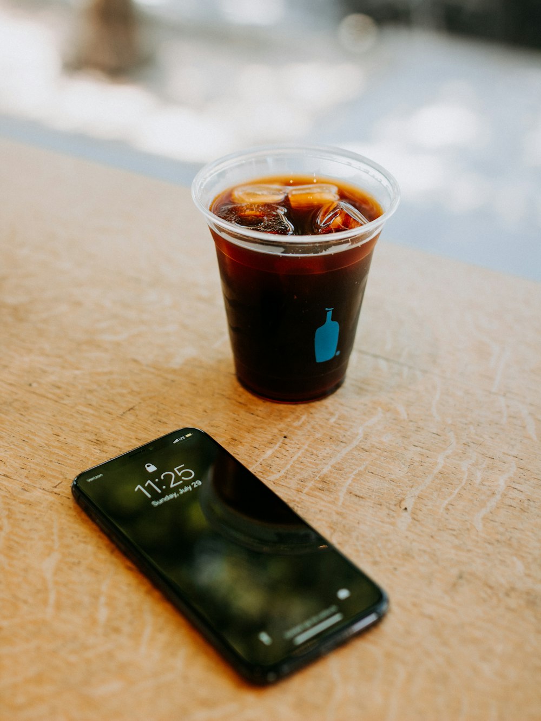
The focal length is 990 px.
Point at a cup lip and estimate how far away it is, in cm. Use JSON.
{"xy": [296, 239], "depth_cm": 42.1}
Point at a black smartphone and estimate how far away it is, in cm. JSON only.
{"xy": [229, 554], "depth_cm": 40.5}
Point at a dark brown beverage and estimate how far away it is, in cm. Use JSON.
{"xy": [294, 282], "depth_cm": 44.1}
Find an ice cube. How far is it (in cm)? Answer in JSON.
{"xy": [258, 217], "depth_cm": 45.8}
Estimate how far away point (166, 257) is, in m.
0.596
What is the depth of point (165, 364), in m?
0.511
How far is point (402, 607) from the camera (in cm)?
39.7
